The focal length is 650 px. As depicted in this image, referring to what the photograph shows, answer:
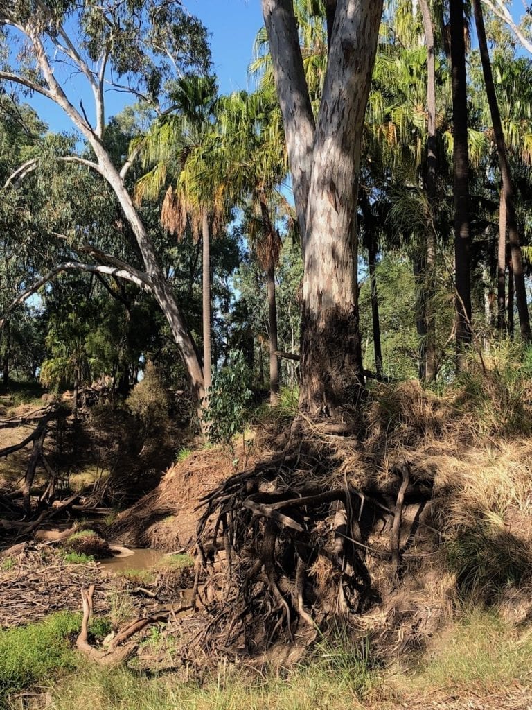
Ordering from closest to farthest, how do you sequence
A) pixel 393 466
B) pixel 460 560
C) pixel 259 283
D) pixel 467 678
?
pixel 467 678, pixel 460 560, pixel 393 466, pixel 259 283

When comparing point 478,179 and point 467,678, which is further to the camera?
point 478,179

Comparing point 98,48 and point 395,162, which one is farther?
point 98,48

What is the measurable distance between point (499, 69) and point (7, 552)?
16889 millimetres

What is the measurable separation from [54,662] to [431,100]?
12.7 meters

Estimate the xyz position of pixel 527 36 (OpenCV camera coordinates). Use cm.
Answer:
(822, -1000, 2048)

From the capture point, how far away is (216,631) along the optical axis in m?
6.24

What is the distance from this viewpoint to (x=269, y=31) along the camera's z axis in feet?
29.1

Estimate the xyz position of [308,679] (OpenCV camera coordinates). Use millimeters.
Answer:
(271, 2065, 4148)

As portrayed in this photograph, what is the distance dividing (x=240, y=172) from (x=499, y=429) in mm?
10279

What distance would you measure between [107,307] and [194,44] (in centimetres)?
1020

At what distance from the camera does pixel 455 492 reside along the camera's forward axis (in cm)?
626

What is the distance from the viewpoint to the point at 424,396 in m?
7.47

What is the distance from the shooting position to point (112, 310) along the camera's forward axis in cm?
2497

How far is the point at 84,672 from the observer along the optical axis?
563 centimetres

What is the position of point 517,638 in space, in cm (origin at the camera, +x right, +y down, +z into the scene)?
(175, 198, 454)

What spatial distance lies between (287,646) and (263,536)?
1.05 m

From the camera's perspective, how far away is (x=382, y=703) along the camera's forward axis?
3652 millimetres

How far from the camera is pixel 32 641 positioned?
6.43m

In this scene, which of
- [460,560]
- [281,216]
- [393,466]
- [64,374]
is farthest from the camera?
[64,374]

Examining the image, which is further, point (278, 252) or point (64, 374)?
point (64, 374)

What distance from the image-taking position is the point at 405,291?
32.4ft

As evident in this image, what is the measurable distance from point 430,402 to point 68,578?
5.99m
